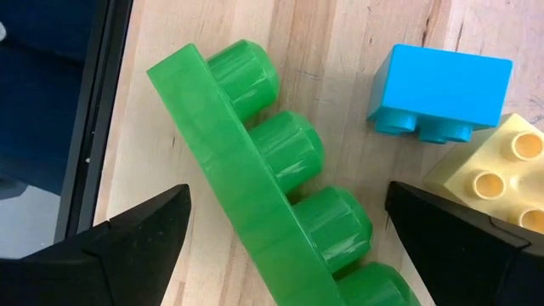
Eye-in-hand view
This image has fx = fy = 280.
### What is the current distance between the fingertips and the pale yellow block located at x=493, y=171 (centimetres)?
6.3

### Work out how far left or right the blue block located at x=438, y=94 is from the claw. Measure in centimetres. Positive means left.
-3.5

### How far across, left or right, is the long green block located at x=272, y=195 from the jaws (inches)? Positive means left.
+0.4

